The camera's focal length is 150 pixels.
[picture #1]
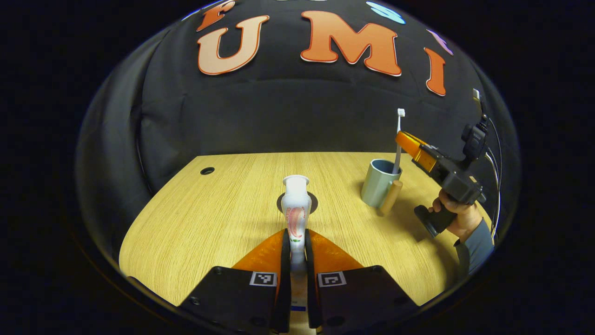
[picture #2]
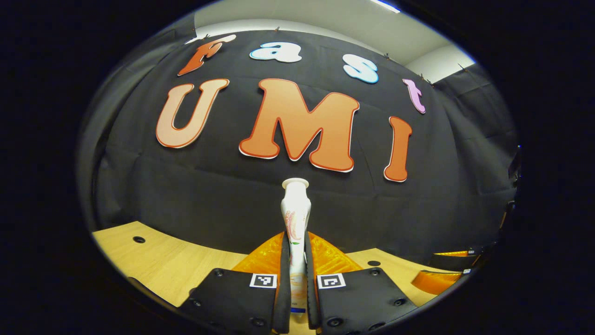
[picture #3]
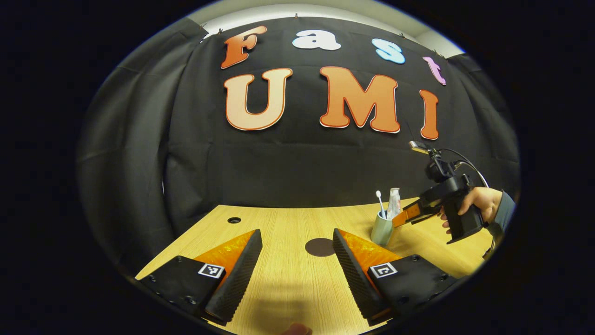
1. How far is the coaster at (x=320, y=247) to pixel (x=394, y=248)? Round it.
0.25 meters.
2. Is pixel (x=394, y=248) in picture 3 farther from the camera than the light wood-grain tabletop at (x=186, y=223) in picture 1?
Yep.
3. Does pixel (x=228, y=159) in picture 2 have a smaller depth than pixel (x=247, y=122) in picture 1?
Yep.
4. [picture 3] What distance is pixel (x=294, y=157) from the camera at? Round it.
0.64 meters.
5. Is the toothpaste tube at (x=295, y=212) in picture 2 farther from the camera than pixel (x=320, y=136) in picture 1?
Nope.
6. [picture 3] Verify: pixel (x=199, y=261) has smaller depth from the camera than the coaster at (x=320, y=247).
Yep.
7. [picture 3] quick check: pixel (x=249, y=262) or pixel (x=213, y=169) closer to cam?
Pixel (x=249, y=262).
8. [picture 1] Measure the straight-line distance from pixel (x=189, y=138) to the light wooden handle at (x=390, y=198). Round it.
0.82 meters.
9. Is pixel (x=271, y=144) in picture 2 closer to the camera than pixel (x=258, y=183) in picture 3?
Yep.
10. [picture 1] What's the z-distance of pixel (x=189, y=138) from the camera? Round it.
0.57 meters.
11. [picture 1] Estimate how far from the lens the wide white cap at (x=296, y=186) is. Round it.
0.14 meters.
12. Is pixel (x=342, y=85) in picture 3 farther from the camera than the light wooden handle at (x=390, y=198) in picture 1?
Yep.
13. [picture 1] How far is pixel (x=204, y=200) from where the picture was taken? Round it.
0.36 meters.
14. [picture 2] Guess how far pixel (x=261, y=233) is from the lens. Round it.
0.48 meters.
